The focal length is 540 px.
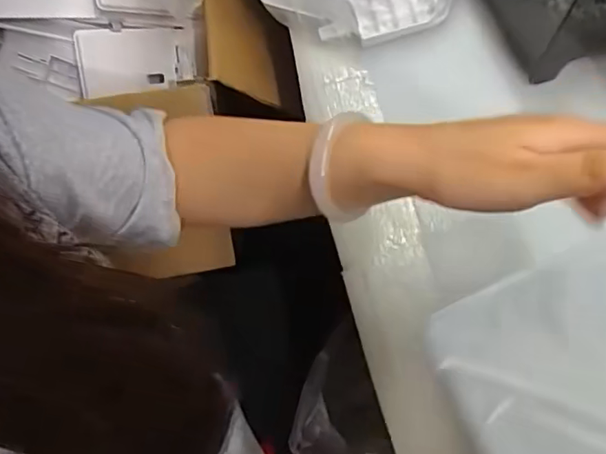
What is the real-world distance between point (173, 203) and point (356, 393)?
1.342ft

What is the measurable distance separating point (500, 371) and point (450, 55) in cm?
41.1

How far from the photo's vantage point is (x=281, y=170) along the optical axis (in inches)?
13.52

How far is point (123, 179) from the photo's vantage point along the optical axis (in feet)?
1.102

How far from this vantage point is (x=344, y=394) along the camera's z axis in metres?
0.686

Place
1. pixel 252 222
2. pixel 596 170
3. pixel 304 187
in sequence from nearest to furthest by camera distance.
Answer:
pixel 596 170, pixel 304 187, pixel 252 222

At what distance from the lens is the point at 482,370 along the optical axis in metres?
0.183

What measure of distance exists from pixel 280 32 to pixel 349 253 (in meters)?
0.249

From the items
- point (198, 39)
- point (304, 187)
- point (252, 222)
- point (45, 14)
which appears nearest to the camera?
point (304, 187)

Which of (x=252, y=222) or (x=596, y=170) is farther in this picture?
(x=252, y=222)

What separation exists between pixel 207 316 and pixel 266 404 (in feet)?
0.419

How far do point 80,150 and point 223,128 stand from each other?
0.105 meters

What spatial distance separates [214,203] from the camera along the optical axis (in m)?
0.380

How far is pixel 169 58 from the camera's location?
0.623 metres

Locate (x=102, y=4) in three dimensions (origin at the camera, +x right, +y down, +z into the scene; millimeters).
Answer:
(-214, -239, 581)

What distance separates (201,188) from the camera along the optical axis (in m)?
0.374

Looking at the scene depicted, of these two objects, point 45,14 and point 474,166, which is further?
point 45,14

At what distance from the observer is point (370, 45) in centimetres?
51.1

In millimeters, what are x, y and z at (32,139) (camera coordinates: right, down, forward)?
(-134, -44, 269)

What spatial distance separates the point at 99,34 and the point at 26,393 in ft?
1.602

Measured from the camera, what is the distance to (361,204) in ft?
1.085

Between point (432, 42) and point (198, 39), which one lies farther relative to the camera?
point (198, 39)

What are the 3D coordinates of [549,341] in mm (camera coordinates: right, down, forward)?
(83, 39, 183)
